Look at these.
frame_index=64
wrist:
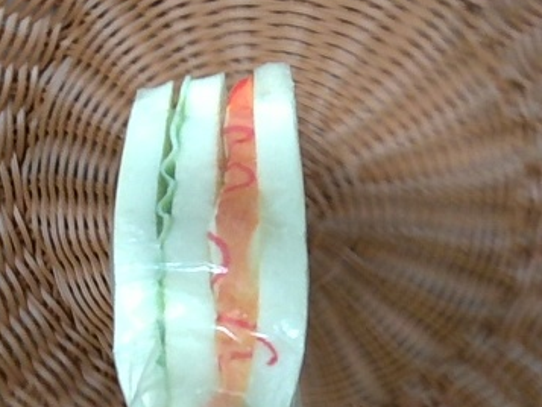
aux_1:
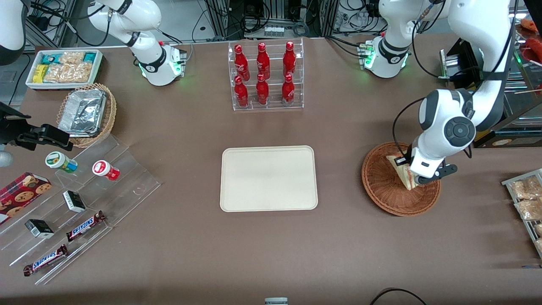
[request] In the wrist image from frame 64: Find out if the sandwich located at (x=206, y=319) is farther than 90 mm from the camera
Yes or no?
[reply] Yes
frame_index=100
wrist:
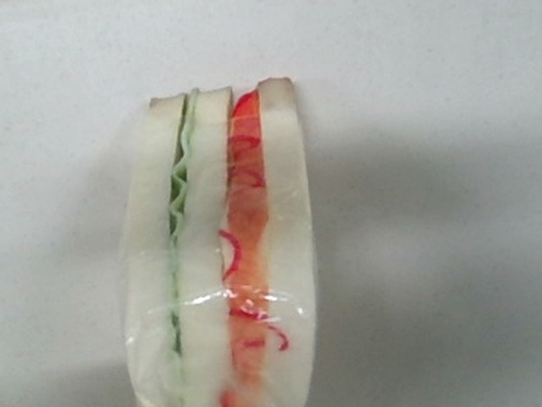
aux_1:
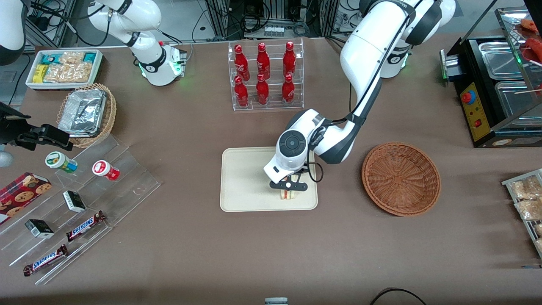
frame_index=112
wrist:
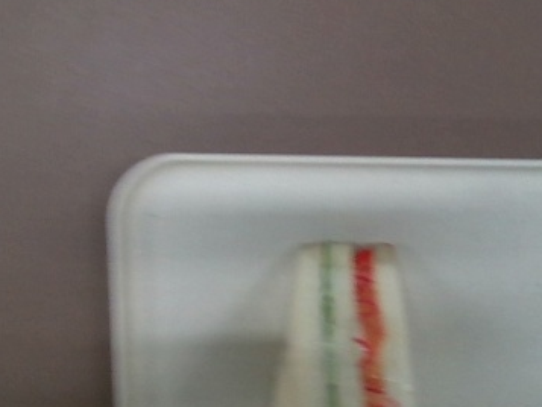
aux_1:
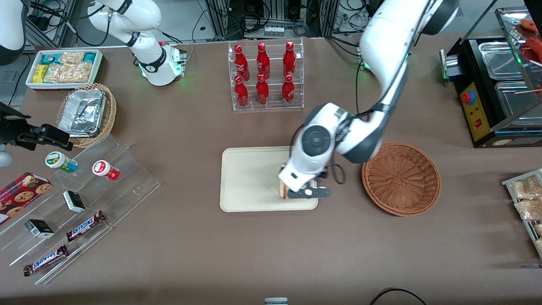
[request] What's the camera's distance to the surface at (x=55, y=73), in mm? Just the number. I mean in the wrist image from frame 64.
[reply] 253
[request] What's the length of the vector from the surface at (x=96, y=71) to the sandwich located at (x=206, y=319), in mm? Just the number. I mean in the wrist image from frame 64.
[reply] 156
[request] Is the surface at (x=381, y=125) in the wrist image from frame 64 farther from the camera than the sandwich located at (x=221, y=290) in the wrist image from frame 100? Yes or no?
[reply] Yes
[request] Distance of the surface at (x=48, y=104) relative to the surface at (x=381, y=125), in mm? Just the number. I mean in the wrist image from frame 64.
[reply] 141
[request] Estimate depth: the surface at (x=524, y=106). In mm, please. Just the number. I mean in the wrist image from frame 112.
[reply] 308
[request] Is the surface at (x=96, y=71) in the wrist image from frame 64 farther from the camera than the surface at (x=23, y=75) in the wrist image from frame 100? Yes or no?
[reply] Yes
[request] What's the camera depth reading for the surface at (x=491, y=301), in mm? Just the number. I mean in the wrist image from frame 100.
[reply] 213
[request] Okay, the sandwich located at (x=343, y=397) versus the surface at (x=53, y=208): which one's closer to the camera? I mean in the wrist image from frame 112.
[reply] sandwich located at (x=343, y=397)
